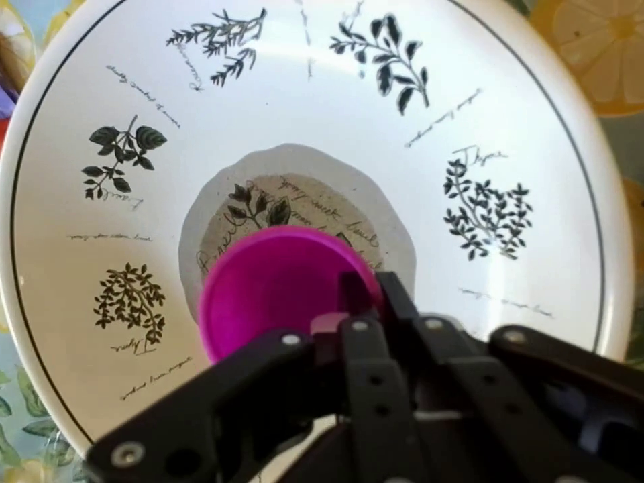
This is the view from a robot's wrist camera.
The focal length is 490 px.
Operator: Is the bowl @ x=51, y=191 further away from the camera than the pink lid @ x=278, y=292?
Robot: yes
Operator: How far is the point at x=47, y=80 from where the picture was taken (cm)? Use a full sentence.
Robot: From where the picture was taken, the point at x=47, y=80 is about 25.7 centimetres away.
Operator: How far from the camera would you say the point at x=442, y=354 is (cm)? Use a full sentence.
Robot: The point at x=442, y=354 lies at roughly 11.5 centimetres from the camera.
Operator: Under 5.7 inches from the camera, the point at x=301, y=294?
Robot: no
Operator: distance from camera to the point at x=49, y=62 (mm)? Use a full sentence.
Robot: Relative to the camera, the point at x=49, y=62 sits at a depth of 252 millimetres.
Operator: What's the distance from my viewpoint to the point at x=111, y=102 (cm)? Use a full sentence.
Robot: The depth of the point at x=111, y=102 is 27.8 centimetres.
